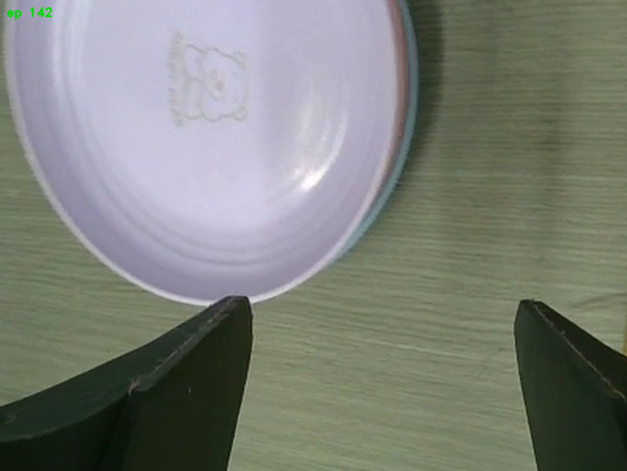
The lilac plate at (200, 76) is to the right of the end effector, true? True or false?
False.
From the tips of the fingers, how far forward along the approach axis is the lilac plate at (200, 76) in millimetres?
156 millimetres.
